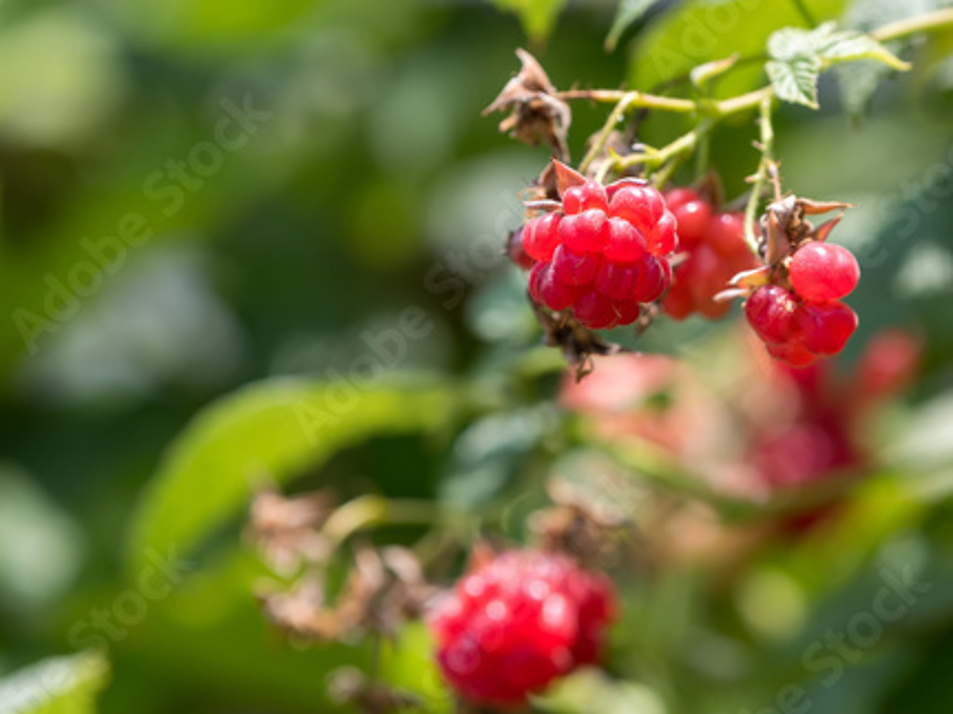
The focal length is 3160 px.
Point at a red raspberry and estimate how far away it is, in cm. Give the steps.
Position in the image: (520, 626)
Edges: (436, 659), (611, 589)
Size in pixels = sqrt((611 - 436)^2 + (659 - 589)^2) = 188 px
Real size ≈ 1.8 cm
Distance from the camera = focal length * real size / size in pixels = 3160 * 1.8 / 188 = 30.3 cm
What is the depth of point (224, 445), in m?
0.333
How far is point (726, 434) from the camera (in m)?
0.389
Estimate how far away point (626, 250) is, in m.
0.255
